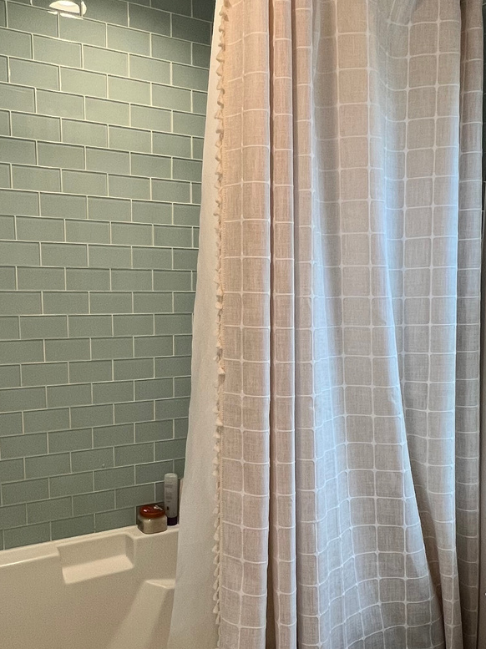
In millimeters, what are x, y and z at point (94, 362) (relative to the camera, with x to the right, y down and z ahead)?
(-509, 135, 2360)

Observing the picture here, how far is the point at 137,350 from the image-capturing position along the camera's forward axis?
2448 millimetres

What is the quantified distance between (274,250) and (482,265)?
76cm

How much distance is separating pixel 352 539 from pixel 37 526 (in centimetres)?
111

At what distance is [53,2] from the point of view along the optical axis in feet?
7.36

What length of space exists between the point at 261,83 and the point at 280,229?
31 centimetres

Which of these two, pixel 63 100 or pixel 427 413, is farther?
pixel 63 100

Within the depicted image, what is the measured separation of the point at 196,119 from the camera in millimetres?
2532

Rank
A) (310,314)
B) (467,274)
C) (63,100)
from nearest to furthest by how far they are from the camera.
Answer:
(310,314) → (467,274) → (63,100)

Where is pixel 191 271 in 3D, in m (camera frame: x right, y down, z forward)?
(-0.19, -0.19, 2.55)

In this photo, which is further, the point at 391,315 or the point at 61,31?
the point at 61,31

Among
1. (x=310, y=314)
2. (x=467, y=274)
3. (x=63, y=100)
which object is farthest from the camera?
(x=63, y=100)

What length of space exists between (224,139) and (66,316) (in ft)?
3.17

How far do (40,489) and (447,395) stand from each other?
1.36 m

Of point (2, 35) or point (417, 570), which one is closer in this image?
point (417, 570)

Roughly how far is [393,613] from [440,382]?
25.9 inches

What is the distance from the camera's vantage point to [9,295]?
7.24ft

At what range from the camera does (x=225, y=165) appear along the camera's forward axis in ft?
5.25

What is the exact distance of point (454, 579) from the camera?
1.87 meters

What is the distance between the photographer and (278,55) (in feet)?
5.16

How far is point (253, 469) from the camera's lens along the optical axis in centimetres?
155

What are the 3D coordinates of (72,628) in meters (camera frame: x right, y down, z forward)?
(-0.57, 1.02, 2.22)

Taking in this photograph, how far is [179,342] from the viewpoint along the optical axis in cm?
254
